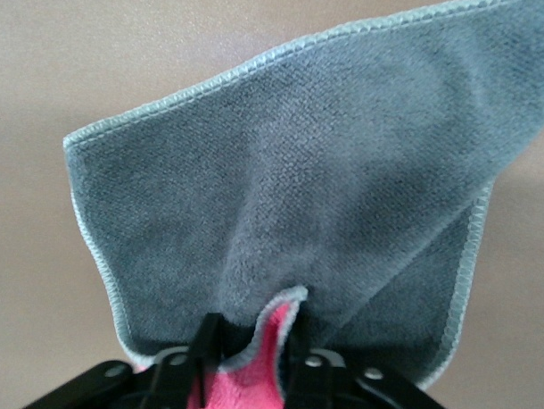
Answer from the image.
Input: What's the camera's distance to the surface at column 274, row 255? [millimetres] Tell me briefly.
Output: 145mm, roughly.
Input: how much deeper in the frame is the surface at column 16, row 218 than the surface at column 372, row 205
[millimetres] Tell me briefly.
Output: Roughly 37mm.
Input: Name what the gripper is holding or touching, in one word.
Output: Cloth
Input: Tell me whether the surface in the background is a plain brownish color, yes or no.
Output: Yes, it's plain and brownish.
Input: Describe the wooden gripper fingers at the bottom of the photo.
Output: The gripper fingers aren't wooden-looking; they are black with metal screws.
